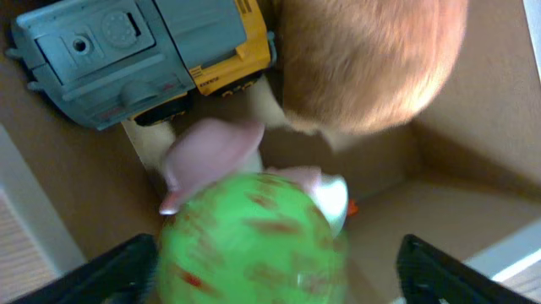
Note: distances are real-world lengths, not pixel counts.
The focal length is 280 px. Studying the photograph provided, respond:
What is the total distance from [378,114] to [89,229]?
0.406ft

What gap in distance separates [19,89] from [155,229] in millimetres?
88

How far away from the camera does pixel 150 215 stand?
5.92 inches

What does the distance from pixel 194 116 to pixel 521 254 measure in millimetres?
171

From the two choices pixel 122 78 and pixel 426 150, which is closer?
pixel 122 78

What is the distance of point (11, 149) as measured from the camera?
3.10 inches

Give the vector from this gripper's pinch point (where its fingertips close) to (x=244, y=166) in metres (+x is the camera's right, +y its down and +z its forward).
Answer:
(-0.012, -0.027, 0.033)

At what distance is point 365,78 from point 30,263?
0.223 metres

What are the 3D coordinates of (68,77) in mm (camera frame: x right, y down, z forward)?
(-75, -27, 99)

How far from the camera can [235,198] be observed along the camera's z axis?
0.307ft

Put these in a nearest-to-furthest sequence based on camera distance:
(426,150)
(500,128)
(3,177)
(3,177) → (500,128) → (426,150)

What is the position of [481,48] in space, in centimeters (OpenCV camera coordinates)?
(9.3, -4.6, 12.1)

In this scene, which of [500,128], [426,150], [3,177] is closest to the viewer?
[3,177]

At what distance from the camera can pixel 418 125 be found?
18.7cm

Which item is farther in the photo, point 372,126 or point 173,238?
point 372,126

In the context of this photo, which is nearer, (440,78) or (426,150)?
(440,78)

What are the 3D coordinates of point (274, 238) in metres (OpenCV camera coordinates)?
(0.001, 0.028, 0.088)

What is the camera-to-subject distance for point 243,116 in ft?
0.579

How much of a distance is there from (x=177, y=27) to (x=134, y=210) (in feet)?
0.292

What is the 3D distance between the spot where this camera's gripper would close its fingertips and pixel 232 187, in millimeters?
25

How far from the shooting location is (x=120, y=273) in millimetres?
75

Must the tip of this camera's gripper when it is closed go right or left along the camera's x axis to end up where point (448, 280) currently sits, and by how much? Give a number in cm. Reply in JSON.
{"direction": "right", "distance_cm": 4.5}

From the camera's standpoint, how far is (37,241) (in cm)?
7.8

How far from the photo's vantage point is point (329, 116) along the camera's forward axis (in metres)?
0.129

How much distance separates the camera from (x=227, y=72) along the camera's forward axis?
121 mm

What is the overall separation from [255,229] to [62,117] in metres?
0.089

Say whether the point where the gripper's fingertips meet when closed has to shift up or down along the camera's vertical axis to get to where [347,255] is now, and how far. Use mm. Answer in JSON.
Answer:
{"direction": "down", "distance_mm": 21}
